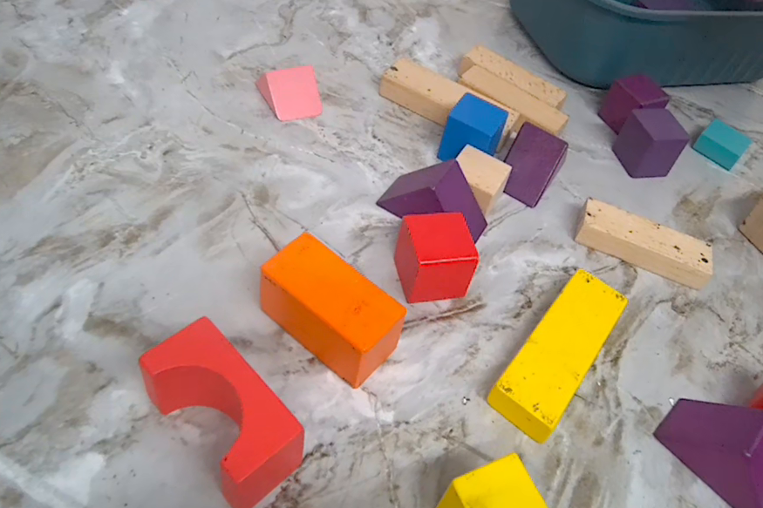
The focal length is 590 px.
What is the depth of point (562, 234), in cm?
32.8
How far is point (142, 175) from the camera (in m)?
0.292
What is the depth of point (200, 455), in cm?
21.4
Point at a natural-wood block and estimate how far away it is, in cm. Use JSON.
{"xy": [616, 233], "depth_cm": 32.1}
